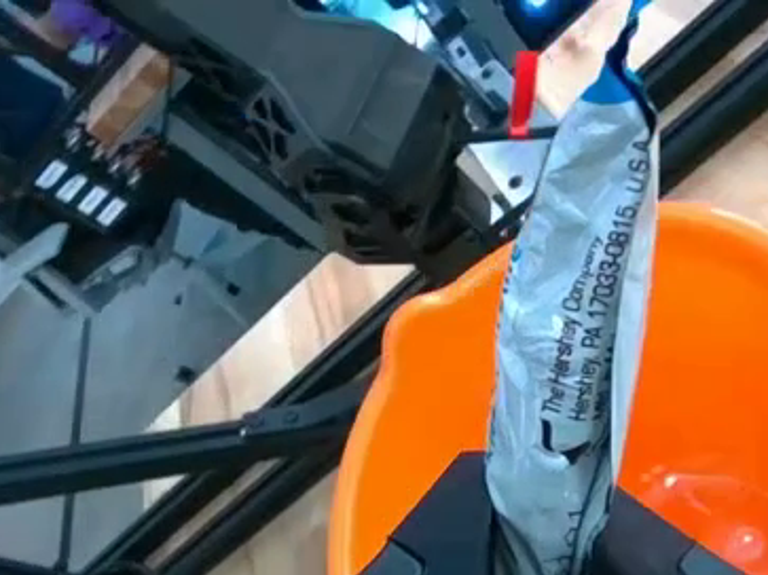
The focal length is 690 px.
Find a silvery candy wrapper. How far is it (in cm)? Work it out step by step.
Location: (570, 362)
Opposite edges: (498, 328), (638, 352)
Size in the image = sqrt((638 - 498)^2 + (352 - 328)^2) = 142 px
True size ≈ 1.6 cm
Distance from the camera = focal length * true size / size in the image = 690 * 1.6 / 142 = 7.8 cm
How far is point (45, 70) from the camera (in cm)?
141.4
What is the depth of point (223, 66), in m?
0.279
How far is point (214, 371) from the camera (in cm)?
59.6
